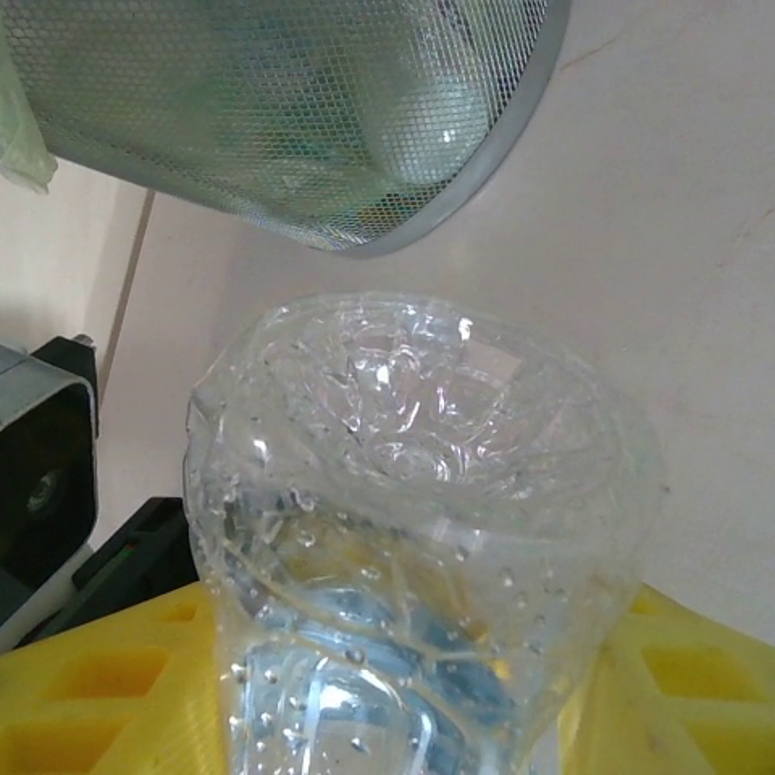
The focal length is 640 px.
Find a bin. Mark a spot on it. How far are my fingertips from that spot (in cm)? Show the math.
Where the fingertips would meet: pixel (399, 614), depth ~ 9.4 cm
Bin: pixel (283, 113), depth ~ 24.9 cm
Ahead = object depth - fingertip depth = 24.9 - 9.4 = 15.5 cm
Right of the fingertips ~ -4.4 cm
Down from the fingertips ~ -14.1 cm
Distance = sqrt(ahead**2 + right**2 + down**2) = sqrt(15.5**2 + (-4.4)**2 + (-14.1)**2) = 21.4 cm
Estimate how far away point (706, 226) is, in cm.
22.0
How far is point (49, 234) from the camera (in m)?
0.60
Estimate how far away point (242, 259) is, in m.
0.46
